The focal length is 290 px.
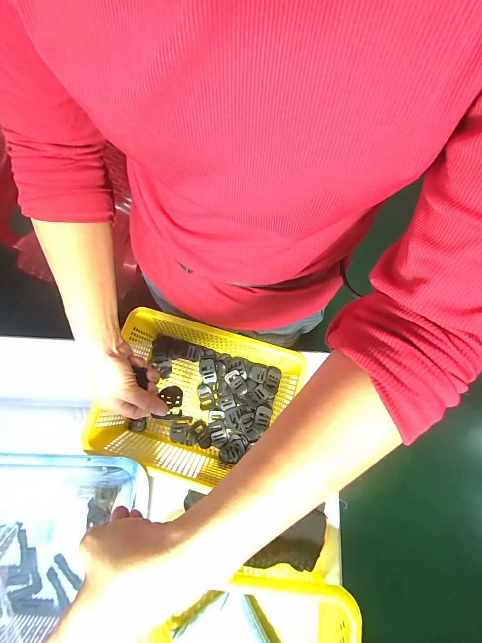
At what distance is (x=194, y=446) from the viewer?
1.480ft

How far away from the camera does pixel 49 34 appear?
0.145 metres

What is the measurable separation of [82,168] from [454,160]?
310 millimetres

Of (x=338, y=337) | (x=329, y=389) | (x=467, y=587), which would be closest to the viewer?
(x=329, y=389)

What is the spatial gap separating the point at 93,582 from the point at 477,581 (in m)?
1.868

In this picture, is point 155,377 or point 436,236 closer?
point 436,236

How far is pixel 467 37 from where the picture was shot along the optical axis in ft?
0.338

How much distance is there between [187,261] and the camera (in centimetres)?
30.3

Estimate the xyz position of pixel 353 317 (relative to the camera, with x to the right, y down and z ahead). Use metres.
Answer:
(0.078, -0.003, 0.200)

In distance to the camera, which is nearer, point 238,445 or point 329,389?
point 329,389

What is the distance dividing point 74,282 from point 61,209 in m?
0.072

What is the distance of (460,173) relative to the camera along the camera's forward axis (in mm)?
130

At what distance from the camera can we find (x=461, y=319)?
0.149 m

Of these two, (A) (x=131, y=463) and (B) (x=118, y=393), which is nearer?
(B) (x=118, y=393)

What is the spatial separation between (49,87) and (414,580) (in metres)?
2.152

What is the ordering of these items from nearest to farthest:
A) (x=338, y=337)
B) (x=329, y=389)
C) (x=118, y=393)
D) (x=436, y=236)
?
(x=436, y=236) < (x=329, y=389) < (x=338, y=337) < (x=118, y=393)

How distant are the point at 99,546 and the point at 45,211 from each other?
0.285 metres

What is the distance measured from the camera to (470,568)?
51.16 inches

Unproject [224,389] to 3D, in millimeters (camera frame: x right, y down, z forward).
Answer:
(-26, 111, 467)

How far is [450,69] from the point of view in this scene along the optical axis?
0.364 feet

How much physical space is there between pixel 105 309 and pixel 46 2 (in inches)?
9.46

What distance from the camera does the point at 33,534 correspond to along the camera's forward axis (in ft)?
1.438

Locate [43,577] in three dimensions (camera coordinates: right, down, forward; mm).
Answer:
(-289, 375, 418)
